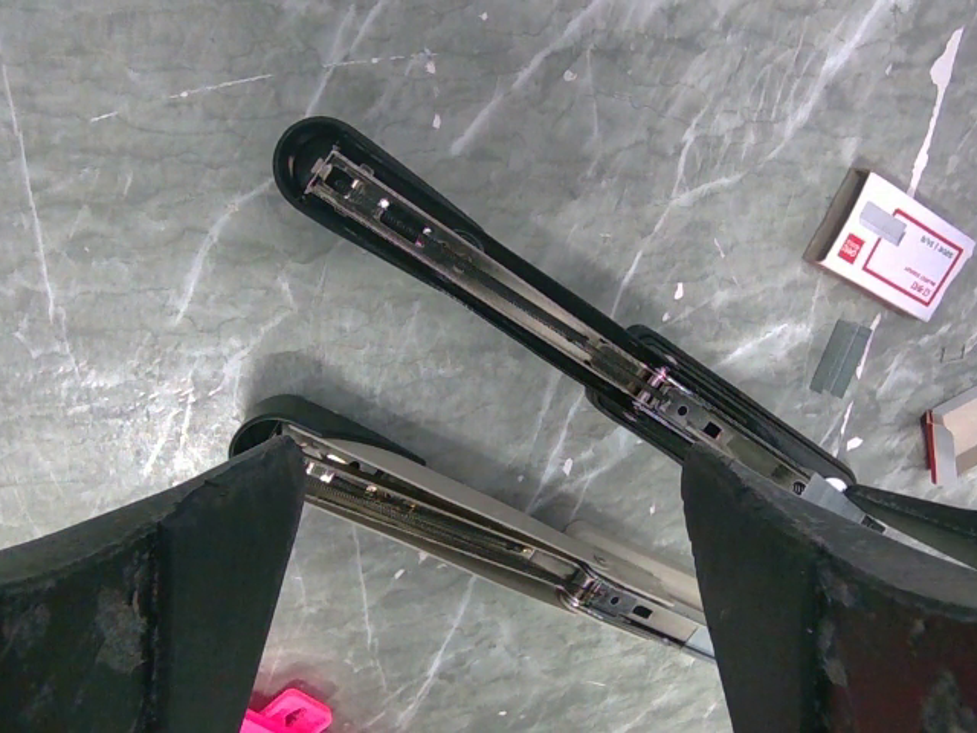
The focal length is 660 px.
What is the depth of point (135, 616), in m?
0.084
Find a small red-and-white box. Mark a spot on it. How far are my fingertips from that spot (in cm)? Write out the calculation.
Where the fingertips would meet: pixel (490, 448), depth ≈ 14.9 cm
Small red-and-white box: pixel (884, 243), depth ≈ 26.1 cm
Ahead = object depth − fingertip depth = 26.1 − 14.9 = 11.2 cm
Right of the fingertips ≈ 15.3 cm
Down from the fingertips ≈ -6.8 cm
Straight-line distance = √(ahead² + right² + down²) = √(11.2² + 15.3² + (-6.8)²) = 20.1 cm
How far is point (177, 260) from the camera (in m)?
0.202
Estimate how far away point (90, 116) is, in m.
0.183
